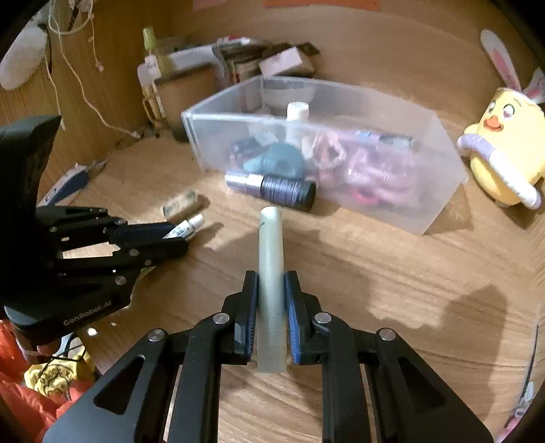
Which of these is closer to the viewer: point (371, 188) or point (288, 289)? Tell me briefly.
Point (288, 289) is in front.
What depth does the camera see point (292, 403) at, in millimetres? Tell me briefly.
Roughly 92 millimetres.
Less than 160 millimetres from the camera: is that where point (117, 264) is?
yes
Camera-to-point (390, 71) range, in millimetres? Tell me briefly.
236 millimetres.
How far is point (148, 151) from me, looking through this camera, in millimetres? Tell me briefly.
The depth is 302 millimetres.
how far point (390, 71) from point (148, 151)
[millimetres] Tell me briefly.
Roughly 437 millimetres.
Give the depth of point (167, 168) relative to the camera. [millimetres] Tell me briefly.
I'd estimate 256 millimetres.
